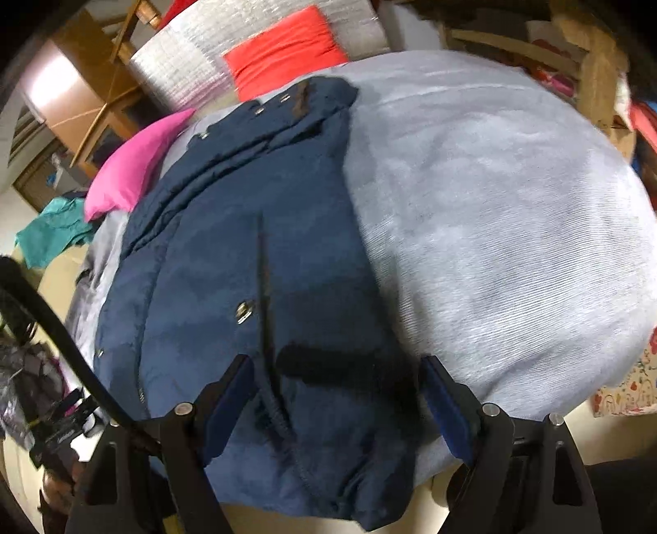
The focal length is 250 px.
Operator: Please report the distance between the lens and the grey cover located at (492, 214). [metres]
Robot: It's about 0.117 metres away.
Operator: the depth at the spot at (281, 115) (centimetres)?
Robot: Its depth is about 24.1 centimetres.
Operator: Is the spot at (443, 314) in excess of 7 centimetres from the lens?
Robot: Yes.
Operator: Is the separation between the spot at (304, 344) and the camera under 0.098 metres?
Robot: No.
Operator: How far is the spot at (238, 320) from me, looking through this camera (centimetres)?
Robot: The camera is 14.7 centimetres from the spot at (238, 320).
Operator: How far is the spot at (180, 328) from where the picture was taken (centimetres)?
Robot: Maybe 16.9 centimetres.
